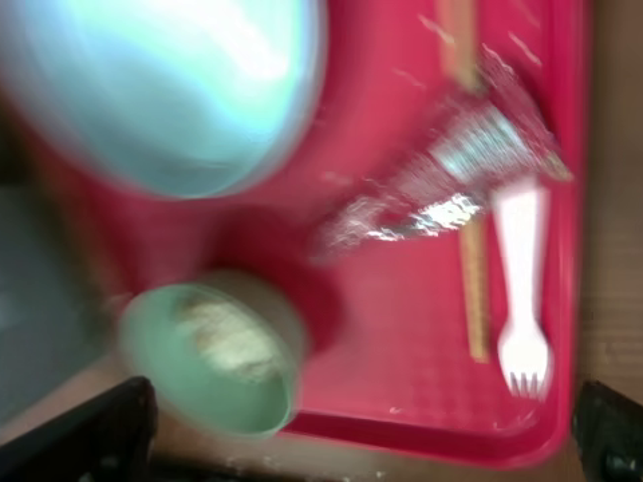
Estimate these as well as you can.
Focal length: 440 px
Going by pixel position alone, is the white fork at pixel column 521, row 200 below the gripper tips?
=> No
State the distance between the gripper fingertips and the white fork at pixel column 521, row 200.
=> 0.153 m
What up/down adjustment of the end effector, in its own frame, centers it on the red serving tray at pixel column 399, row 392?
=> Down: 0.152 m
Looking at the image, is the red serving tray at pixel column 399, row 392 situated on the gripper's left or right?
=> Right
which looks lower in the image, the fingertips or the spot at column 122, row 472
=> The spot at column 122, row 472
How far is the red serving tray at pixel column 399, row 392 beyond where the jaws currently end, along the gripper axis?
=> 0.160 m
